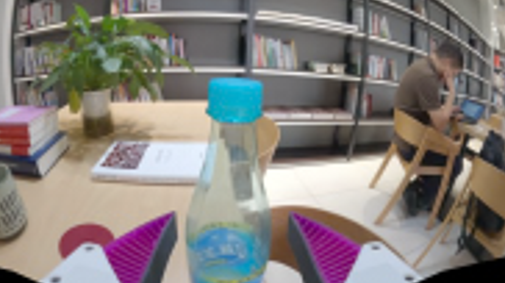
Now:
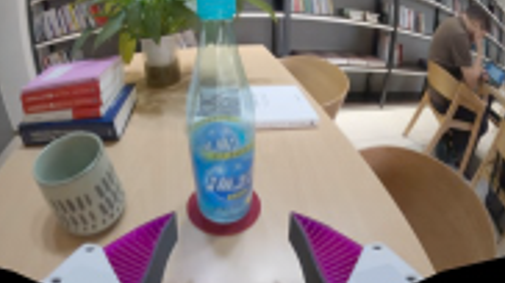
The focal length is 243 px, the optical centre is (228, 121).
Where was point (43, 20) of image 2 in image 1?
[23, 55]
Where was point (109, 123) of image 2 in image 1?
[32, 162]
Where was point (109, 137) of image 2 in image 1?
[33, 174]
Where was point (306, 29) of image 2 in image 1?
[271, 84]
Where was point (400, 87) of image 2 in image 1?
[371, 138]
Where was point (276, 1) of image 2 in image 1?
[239, 56]
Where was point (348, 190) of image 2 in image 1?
hidden
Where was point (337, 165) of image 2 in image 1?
hidden
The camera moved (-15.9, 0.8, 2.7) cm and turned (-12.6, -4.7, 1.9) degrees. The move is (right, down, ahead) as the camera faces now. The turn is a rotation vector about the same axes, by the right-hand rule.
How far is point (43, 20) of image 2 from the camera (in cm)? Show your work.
Same point in image 1: (23, 55)
Lens distortion: too large to triangulate
Depth ≈ 154.4 cm
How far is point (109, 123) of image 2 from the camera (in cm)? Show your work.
Same point in image 1: (32, 162)
Lens distortion: too large to triangulate
Depth ≈ 37.7 cm
